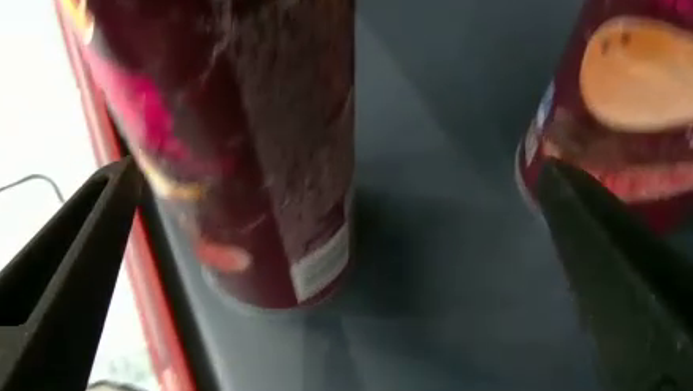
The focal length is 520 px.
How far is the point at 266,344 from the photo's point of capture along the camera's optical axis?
186mm

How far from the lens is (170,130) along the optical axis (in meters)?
0.097

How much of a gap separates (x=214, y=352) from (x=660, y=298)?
0.478 ft

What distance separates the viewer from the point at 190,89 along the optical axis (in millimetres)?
88

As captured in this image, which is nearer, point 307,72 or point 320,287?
point 307,72

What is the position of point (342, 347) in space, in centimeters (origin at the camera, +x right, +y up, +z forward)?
(-0.2, -5.3, 18.3)

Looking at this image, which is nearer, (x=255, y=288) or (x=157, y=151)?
(x=157, y=151)

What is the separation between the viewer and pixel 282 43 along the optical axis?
0.088 metres

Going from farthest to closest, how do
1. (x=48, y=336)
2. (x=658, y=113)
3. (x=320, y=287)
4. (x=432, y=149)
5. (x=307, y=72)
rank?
(x=432, y=149), (x=320, y=287), (x=658, y=113), (x=307, y=72), (x=48, y=336)

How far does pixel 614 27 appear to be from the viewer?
0.481 feet

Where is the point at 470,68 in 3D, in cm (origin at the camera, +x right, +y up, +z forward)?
(5.9, 6.1, 25.6)

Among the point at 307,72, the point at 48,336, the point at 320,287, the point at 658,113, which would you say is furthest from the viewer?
the point at 320,287

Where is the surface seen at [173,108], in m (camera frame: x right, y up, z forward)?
(-0.031, 0.016, 0.091)

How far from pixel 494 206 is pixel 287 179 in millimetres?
118

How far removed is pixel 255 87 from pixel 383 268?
121mm

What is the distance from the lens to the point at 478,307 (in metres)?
0.190

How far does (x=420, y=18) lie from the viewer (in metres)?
0.277

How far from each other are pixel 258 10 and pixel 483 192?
15.6 cm

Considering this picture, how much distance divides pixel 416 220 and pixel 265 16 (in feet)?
0.463

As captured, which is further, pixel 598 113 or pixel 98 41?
pixel 598 113

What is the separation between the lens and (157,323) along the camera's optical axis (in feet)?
0.640

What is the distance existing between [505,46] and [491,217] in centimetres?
9.9

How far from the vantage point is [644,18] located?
5.36 inches
